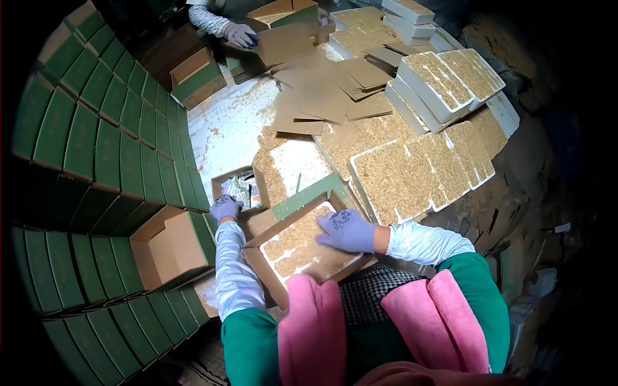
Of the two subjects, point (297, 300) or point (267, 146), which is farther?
point (267, 146)

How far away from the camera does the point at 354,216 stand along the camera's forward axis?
388 millimetres

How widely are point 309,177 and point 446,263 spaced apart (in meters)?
0.538

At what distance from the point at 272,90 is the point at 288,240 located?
0.682m

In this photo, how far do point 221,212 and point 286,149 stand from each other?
35.9 cm

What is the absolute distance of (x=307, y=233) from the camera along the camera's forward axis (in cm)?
53.2

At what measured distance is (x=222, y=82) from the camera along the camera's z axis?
84.0 cm

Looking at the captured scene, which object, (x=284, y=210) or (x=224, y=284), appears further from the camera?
(x=284, y=210)

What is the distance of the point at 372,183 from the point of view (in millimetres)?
544

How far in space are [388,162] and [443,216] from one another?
1.310 meters

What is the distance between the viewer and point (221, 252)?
15.88 inches

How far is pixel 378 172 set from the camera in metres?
0.553

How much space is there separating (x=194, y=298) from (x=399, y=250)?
0.784 meters

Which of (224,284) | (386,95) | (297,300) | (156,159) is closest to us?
(297,300)

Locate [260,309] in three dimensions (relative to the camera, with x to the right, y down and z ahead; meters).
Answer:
(-0.091, 0.224, 0.302)

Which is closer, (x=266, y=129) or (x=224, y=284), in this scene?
(x=224, y=284)

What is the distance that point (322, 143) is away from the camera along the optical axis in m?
0.658

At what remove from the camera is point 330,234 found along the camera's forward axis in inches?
15.57

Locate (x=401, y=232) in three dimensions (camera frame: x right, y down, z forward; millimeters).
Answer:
(172, 84, 337)

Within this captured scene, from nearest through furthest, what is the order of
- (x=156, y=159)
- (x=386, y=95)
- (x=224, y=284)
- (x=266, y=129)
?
(x=224, y=284) < (x=156, y=159) < (x=386, y=95) < (x=266, y=129)

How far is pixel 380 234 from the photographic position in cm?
34.9

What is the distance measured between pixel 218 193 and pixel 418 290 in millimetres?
637

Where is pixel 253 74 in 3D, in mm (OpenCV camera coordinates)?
(-285, -571, 858)
